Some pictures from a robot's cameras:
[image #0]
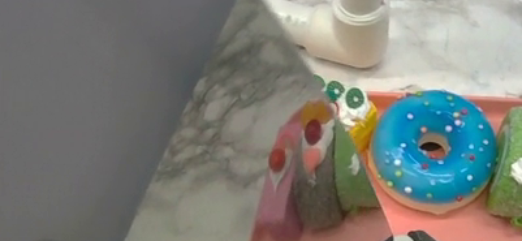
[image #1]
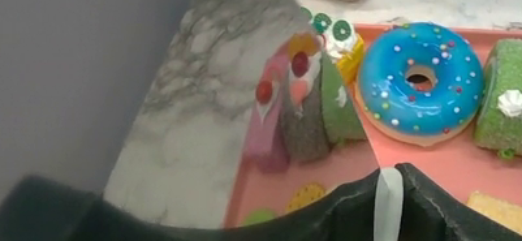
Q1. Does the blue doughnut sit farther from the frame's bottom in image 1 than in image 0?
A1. yes

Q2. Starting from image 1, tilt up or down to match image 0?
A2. up

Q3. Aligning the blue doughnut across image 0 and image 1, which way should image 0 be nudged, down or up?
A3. up

